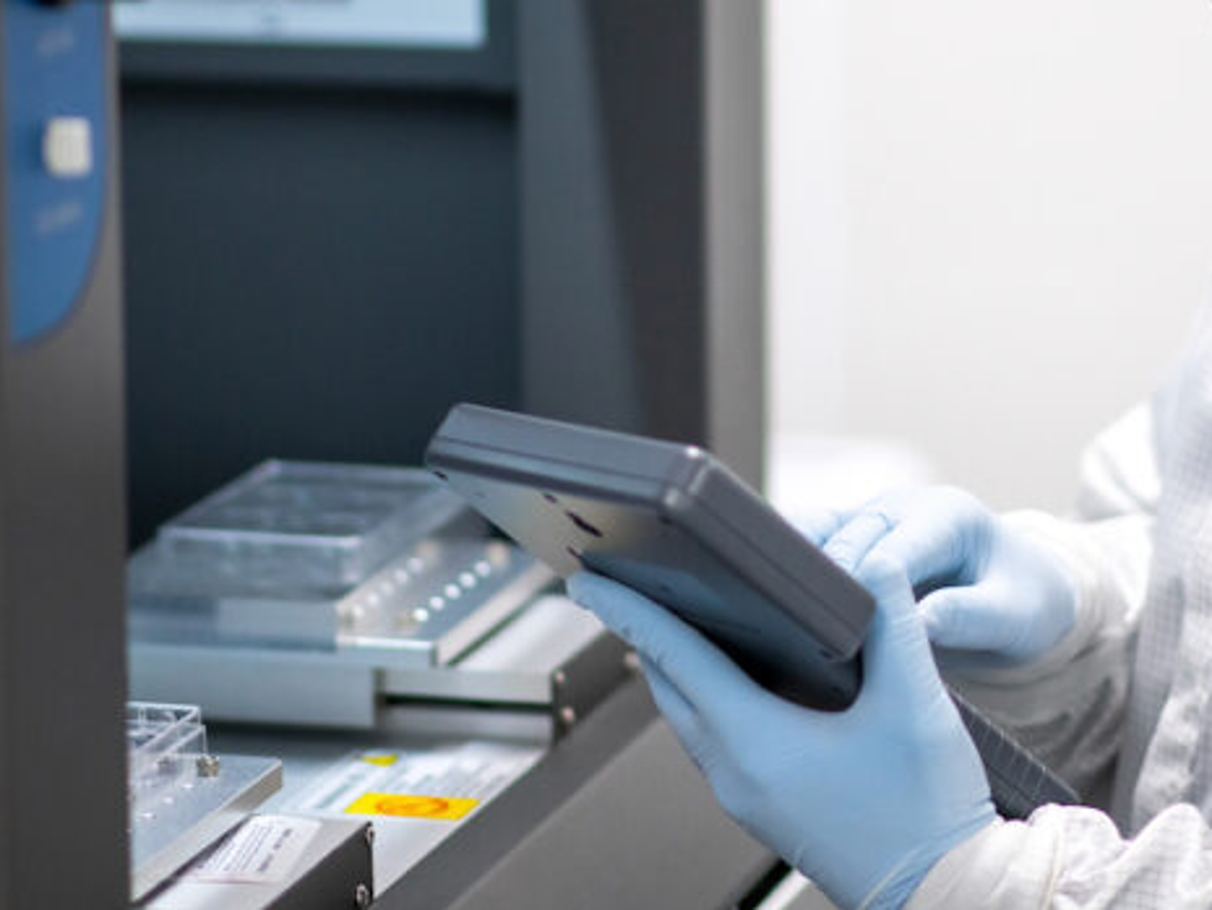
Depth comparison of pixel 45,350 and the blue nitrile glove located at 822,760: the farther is the blue nitrile glove located at 822,760.
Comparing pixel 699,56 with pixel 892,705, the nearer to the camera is pixel 892,705.
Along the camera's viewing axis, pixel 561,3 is 5.5 feet out.
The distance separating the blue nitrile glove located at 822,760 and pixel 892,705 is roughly 0.1 feet.
